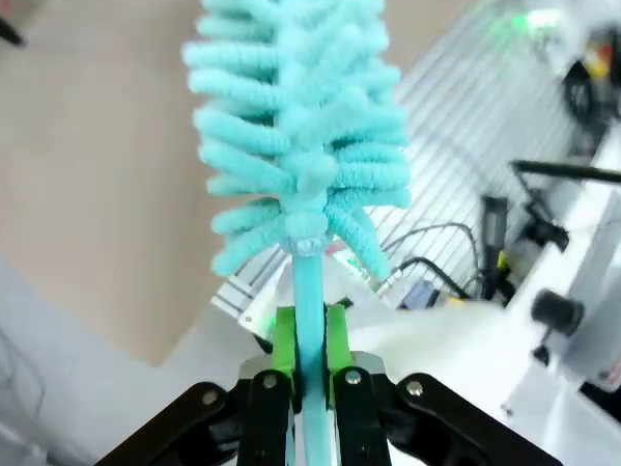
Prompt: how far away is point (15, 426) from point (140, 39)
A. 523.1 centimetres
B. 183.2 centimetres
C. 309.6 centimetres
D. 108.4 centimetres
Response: B

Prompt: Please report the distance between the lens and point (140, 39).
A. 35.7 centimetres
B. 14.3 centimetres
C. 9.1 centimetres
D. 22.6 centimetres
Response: A

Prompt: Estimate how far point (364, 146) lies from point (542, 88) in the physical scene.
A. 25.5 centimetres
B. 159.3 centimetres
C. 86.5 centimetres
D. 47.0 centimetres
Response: C

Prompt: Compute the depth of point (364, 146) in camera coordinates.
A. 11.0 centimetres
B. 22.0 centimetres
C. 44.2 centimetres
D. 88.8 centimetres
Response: A

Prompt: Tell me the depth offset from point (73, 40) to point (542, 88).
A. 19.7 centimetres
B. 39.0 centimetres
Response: B

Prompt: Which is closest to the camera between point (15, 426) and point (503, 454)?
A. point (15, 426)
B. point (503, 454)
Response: B

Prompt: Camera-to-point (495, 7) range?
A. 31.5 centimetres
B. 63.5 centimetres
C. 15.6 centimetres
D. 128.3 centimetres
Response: B

